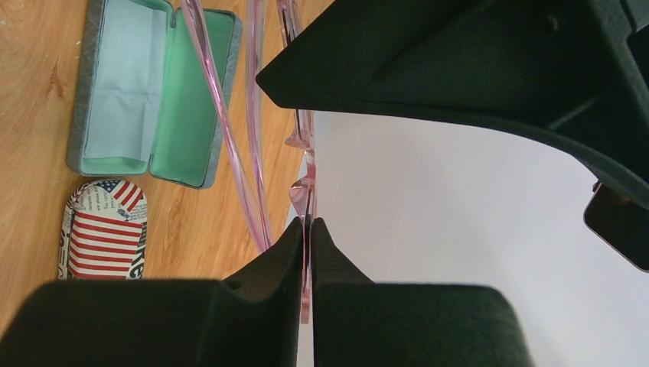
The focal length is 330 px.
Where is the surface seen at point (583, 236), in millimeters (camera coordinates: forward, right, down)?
(572, 460, 97)

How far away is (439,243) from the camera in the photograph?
0.639m

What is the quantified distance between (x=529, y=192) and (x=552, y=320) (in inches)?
9.00

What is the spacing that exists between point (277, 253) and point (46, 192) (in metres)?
0.253

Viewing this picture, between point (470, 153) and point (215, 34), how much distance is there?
0.525m

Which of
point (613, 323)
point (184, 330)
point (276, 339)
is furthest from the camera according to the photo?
point (613, 323)

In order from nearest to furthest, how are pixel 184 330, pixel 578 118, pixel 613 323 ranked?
pixel 184 330 → pixel 578 118 → pixel 613 323

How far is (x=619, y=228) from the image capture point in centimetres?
13.7

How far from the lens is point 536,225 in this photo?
0.594 m

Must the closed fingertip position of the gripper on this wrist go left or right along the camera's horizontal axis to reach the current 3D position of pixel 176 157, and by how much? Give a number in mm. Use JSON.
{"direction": "left", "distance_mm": 131}

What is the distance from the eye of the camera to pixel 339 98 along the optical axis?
0.326 feet

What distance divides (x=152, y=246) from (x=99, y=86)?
184 mm

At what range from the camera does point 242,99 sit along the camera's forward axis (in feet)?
1.508

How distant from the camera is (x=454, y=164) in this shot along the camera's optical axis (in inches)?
25.44

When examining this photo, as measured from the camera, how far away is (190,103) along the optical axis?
0.994 ft

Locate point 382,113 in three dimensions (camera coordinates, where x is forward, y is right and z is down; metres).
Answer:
(0.099, 0.018, -0.021)

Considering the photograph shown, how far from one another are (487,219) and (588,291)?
0.652ft

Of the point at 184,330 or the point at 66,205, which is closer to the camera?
the point at 184,330

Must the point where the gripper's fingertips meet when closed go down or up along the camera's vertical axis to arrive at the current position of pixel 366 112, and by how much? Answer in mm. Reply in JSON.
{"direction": "up", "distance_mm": 41}

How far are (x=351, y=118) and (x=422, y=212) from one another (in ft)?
0.818

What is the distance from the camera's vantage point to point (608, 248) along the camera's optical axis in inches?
22.03

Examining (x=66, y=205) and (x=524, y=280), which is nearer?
(x=66, y=205)

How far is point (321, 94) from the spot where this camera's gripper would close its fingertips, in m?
0.068

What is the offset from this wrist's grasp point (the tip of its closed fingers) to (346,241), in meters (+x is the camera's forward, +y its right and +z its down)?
(0.542, 0.058, 0.107)

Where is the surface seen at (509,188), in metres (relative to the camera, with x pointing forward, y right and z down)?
(0.613, 0.352, 0.013)

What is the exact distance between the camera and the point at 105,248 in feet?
0.897

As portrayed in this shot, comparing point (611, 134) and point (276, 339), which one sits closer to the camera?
point (276, 339)
